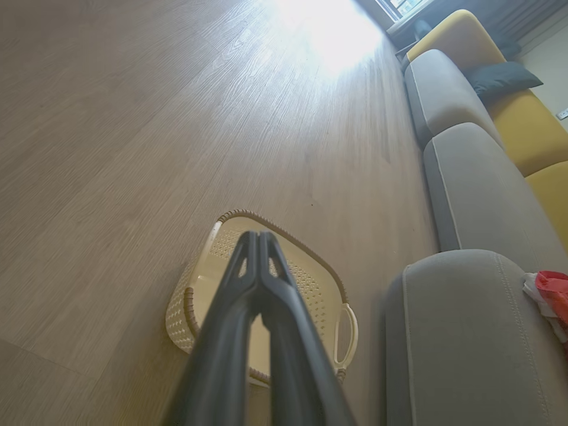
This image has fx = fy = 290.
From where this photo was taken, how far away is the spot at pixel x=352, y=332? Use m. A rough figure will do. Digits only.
0.51

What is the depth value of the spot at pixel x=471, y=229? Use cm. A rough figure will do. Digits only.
121

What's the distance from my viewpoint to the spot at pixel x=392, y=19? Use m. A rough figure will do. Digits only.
3.18

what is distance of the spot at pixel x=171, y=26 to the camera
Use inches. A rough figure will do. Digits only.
33

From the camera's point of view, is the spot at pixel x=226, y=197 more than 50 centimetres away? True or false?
True

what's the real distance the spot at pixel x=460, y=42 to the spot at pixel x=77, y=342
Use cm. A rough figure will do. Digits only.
320

